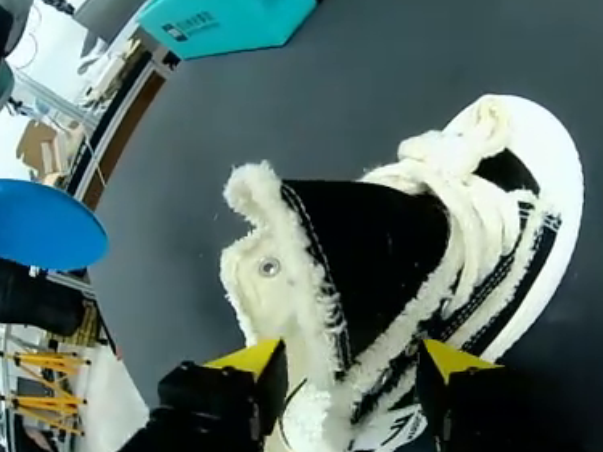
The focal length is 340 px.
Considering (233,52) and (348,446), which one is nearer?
(348,446)

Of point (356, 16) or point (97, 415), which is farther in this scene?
point (97, 415)

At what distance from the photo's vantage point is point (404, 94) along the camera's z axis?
0.816ft

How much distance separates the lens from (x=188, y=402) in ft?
0.256

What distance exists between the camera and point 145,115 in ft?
2.038

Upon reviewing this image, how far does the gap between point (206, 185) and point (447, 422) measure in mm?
341

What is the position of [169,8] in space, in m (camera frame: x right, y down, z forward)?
(-0.212, -0.319, 0.406)

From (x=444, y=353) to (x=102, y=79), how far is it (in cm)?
146.6

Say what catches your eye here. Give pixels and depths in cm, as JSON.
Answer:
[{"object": "shoe", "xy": [422, 251], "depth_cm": 10.6}]

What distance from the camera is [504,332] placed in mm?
125

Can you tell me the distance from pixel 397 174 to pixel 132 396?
2280 millimetres

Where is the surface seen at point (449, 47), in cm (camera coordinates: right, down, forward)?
(12.2, -15.2, 23.8)

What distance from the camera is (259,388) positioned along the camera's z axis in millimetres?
92

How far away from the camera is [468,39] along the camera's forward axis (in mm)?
228

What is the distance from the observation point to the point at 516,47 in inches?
7.81

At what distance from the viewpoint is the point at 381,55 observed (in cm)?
28.1

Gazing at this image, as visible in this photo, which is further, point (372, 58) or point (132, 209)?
point (132, 209)

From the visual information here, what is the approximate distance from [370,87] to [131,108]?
1212 millimetres
